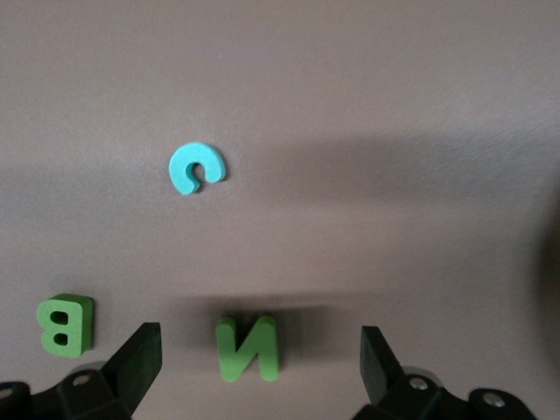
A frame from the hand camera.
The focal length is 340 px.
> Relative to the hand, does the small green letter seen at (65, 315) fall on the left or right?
Left.
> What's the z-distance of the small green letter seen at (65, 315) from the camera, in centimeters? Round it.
18 cm.
